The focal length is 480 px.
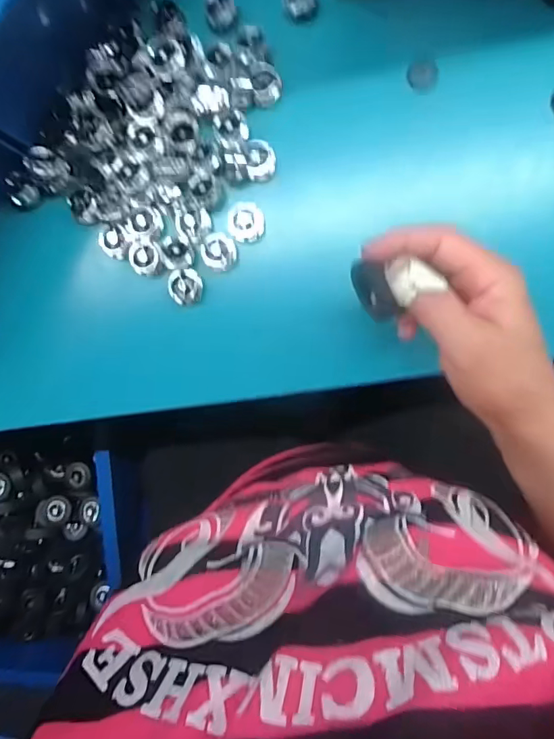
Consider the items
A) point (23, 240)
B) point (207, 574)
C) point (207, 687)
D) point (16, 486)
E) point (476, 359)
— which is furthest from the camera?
point (16, 486)

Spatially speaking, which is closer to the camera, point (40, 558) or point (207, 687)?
point (207, 687)

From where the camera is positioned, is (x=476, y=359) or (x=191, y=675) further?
(x=476, y=359)

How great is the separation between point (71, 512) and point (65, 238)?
0.383 meters

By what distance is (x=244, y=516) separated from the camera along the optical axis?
32.1cm

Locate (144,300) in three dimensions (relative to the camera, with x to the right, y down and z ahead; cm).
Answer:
(-10.4, -5.4, 37.8)

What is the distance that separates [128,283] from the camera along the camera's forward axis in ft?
1.252

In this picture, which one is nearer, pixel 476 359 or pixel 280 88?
pixel 476 359

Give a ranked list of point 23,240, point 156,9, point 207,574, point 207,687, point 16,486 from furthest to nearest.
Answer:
point 16,486
point 23,240
point 156,9
point 207,574
point 207,687

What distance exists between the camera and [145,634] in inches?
10.02

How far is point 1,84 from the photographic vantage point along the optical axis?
1.027 feet

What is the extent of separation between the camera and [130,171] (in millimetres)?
347

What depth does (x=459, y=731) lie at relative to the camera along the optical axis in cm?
18.4

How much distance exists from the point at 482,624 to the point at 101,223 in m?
0.349

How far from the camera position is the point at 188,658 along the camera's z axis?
0.235 meters

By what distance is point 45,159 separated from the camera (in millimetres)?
349

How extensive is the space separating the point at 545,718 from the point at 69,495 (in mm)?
577

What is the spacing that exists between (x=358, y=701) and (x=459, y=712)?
39mm

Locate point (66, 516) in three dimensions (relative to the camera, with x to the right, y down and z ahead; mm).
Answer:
(-270, 189, 620)

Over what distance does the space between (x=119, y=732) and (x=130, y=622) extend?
0.053 meters

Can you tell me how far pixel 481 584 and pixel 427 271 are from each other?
15.8cm

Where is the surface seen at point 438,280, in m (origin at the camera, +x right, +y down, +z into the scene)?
(0.084, -0.046, 0.250)

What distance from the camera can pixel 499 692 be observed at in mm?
192
